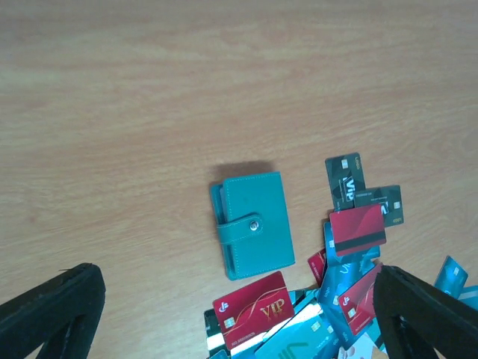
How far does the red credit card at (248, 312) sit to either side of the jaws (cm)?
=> 1.0 cm right
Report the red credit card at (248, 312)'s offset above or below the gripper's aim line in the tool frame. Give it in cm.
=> 19.8 cm down
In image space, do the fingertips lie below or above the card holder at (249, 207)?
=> below
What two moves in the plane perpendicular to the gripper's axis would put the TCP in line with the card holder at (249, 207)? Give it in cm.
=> 1.0 cm right; 8.9 cm down
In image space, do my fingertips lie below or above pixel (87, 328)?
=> above
